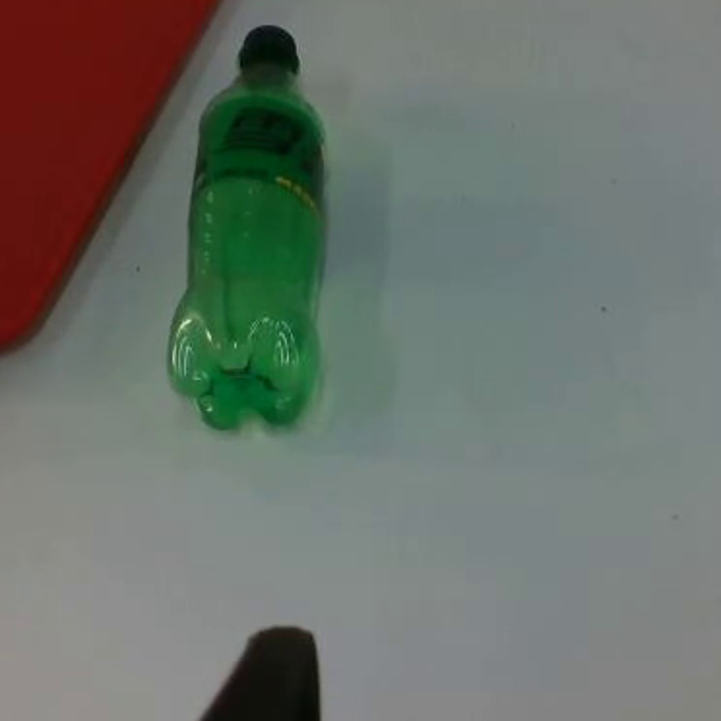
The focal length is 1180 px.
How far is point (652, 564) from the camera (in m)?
0.442
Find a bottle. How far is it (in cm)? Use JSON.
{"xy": [245, 349], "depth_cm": 46.0}
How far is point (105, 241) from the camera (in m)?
0.579
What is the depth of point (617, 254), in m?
0.550
